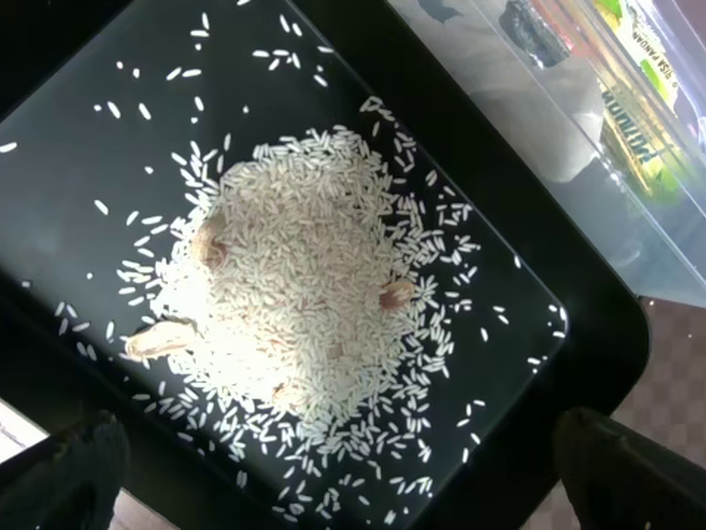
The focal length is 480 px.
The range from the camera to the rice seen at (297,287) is 20 centimeters.
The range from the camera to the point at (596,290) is 22 centimeters.
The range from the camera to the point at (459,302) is 23 centimeters.
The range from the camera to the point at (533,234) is 22 centimeters.
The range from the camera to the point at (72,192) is 18 centimeters.
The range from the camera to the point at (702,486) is 6 centimeters.
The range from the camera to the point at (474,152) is 20 centimeters.
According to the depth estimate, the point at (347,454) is 22 centimeters from the camera.
